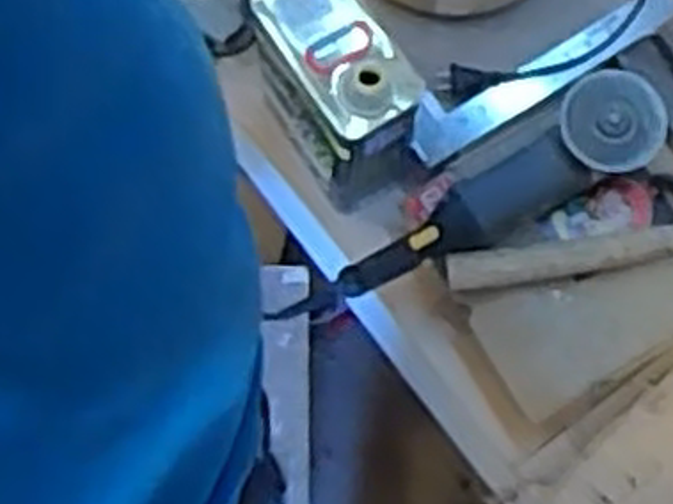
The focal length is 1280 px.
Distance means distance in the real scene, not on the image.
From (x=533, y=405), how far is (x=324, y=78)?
1.200 feet

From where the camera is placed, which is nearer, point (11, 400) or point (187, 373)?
point (11, 400)

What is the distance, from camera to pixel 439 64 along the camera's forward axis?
1268mm

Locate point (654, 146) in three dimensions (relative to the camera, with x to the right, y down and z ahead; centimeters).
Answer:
(29.0, -9.6, 116.3)

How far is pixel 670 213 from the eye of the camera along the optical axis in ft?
4.065

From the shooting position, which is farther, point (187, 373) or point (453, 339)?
point (453, 339)

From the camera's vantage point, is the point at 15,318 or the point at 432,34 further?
the point at 432,34

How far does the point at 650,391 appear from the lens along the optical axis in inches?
49.92

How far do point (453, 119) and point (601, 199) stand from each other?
0.164 m

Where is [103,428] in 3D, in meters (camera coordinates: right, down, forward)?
(-0.068, 0.051, 0.372)

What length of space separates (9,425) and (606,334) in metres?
0.975

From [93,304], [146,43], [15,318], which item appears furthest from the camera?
[146,43]

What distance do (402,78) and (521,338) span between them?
0.962 feet

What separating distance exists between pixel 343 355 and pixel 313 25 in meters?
1.008

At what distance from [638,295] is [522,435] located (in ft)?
0.577

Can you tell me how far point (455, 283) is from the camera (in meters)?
1.216

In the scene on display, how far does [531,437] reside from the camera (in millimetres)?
1234

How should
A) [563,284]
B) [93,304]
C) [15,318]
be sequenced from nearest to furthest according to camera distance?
[15,318], [93,304], [563,284]

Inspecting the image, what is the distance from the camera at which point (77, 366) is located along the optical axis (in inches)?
13.57

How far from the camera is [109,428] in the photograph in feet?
1.231

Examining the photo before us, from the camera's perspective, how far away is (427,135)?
126.4cm

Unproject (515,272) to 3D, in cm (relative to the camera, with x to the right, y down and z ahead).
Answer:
(17.1, 2.0, 121.6)

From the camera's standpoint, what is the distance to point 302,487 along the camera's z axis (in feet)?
4.932
